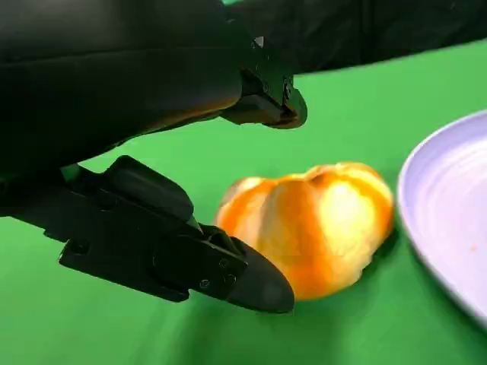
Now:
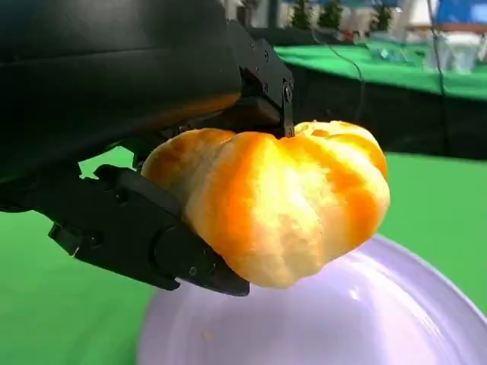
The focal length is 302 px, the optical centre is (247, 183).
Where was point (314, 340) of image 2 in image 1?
out of view
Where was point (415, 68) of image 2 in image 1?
out of view
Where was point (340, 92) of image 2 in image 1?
out of view
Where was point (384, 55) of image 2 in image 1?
out of view
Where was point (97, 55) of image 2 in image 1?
on the gripper
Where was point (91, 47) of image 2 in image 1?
on the gripper
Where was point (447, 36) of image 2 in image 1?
out of view
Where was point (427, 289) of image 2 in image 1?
out of view
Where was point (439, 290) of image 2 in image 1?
out of view
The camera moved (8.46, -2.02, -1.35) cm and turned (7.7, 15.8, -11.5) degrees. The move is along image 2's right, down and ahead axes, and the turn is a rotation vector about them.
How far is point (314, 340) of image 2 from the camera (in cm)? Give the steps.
In image 1: out of view, so can't triangulate
Depth by eye: about 17.8 cm
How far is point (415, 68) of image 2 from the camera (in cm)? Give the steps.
In image 1: out of view, so can't triangulate
Depth by eye: about 67.2 cm
